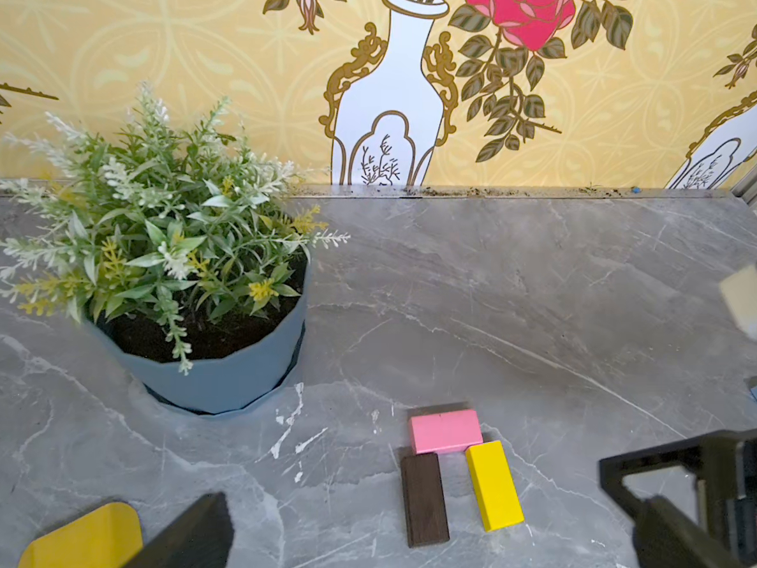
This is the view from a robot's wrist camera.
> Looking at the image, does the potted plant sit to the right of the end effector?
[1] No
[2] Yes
[1] No
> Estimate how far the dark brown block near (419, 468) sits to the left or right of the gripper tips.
Left: 4 millimetres
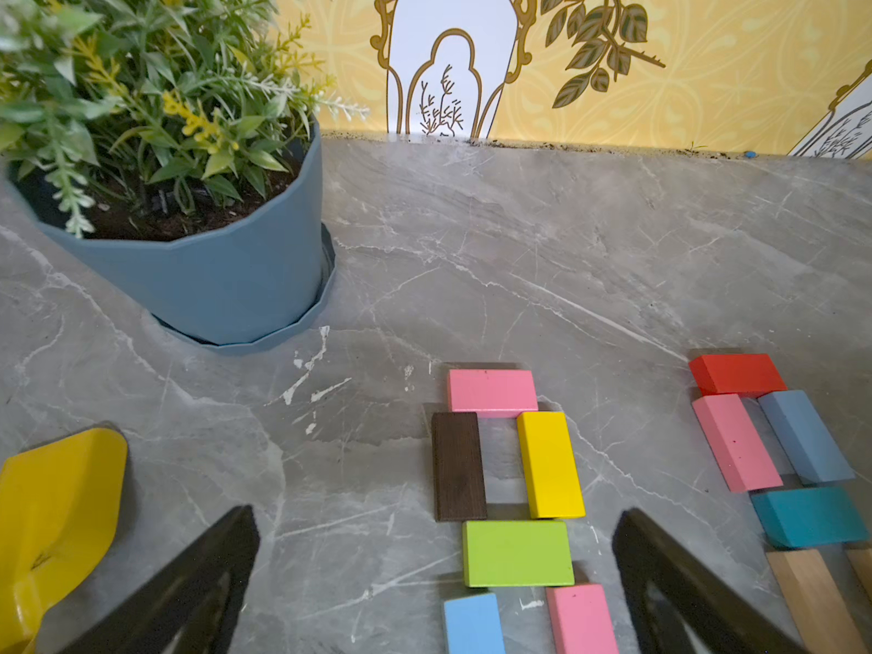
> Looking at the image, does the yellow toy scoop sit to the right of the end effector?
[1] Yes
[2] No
[2] No
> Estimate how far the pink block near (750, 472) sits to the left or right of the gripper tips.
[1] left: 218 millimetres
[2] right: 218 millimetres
[2] right: 218 millimetres
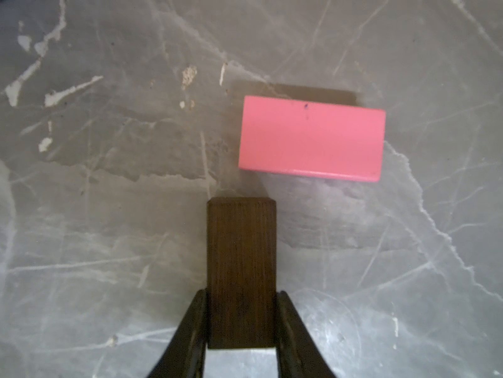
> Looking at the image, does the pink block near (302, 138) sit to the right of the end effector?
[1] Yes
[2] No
[1] Yes
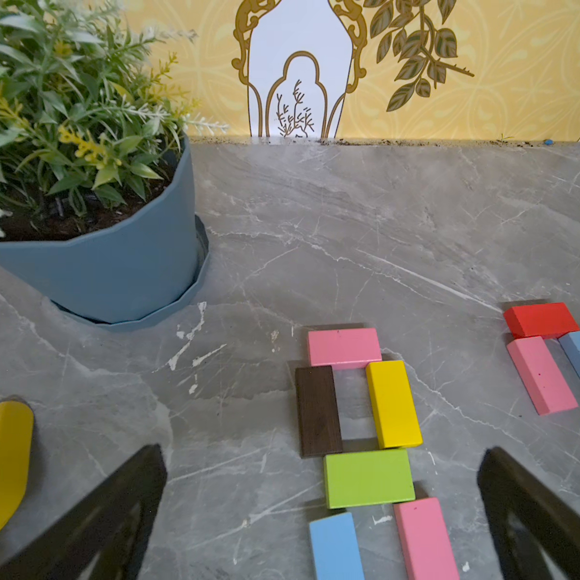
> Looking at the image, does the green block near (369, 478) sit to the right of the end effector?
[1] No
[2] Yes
[2] Yes
